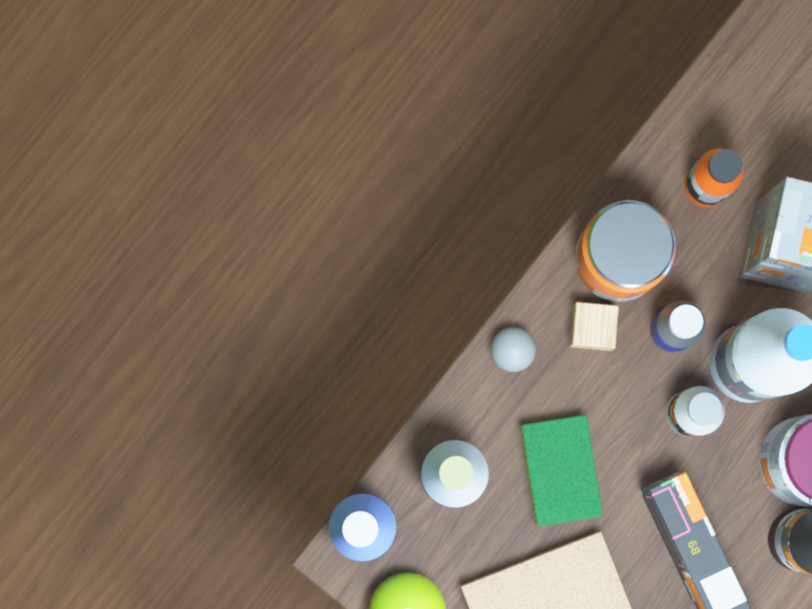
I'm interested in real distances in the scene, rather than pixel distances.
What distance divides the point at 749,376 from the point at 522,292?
0.927ft

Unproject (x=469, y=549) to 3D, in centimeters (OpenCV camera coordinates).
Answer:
(6.1, 23.6, 212.2)

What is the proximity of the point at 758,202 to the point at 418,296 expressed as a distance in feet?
2.521

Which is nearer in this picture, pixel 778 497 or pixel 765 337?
pixel 765 337

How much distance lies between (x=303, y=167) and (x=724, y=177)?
36.01 inches

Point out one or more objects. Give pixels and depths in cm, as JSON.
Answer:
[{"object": "bottle", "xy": [362, 526], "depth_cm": 189.4}]

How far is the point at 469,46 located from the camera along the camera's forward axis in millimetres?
2842

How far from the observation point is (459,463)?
196.0 centimetres

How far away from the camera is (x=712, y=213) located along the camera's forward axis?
2149 millimetres

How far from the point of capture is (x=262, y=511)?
9.158 feet

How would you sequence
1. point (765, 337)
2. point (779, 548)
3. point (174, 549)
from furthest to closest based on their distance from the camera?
1. point (174, 549)
2. point (779, 548)
3. point (765, 337)

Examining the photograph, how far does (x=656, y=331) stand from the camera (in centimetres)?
209.0

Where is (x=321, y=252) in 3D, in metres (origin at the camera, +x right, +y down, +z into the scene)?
(-0.108, -0.066, 2.819)

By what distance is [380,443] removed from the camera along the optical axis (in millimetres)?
2799

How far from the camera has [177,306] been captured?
281.3 cm

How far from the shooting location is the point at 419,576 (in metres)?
2.079

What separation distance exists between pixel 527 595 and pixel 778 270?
0.384 meters

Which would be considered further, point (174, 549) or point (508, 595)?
point (174, 549)
